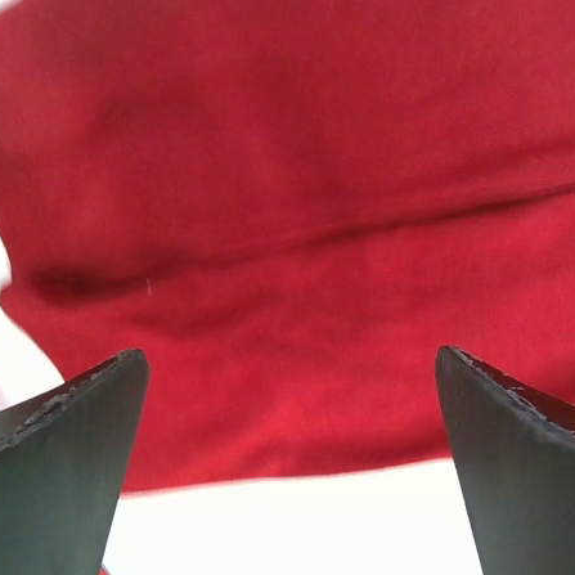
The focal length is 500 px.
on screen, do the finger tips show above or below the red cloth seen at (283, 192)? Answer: The finger tips appear below the red cloth seen at (283, 192) in the picture.
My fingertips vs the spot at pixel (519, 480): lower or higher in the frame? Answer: The fingertips are higher in the frame.
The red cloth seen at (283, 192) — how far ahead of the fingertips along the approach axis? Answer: Estimated 7.0 cm.
